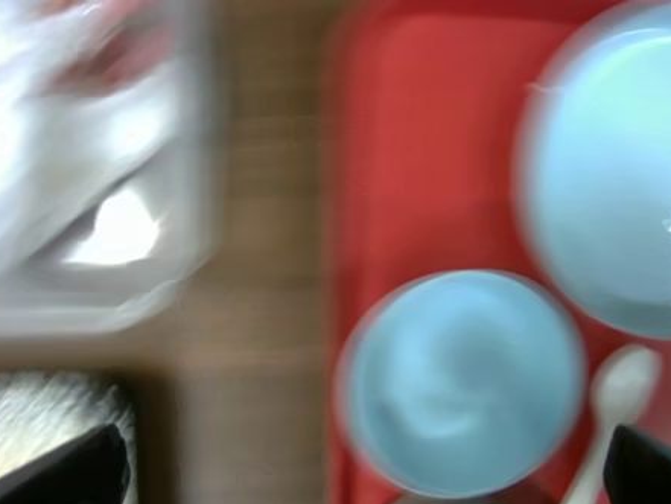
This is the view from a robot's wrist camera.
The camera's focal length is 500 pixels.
Should the TCP slide left or right to align with the red tray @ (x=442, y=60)?
1: left
2: right
Answer:
2: right
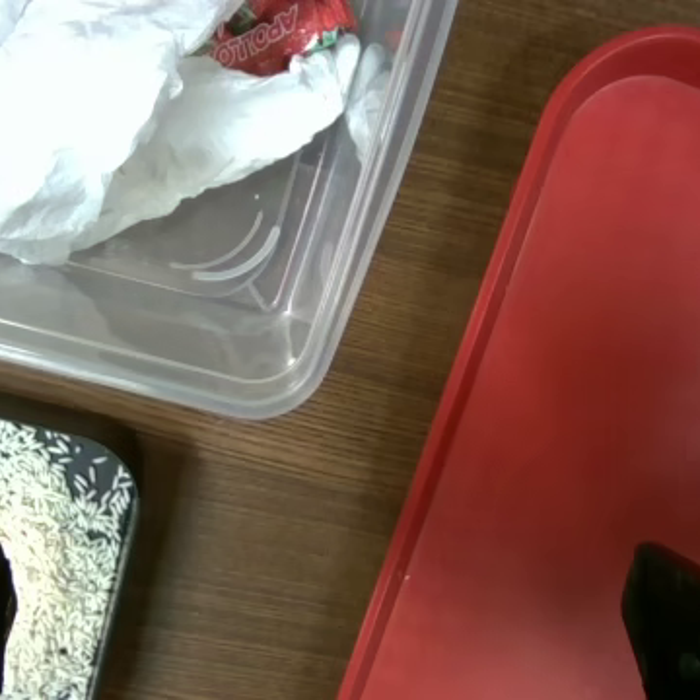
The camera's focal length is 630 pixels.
Should the TCP slide left or right to align with the red tray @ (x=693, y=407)?
1: right
2: left
Answer:
1: right
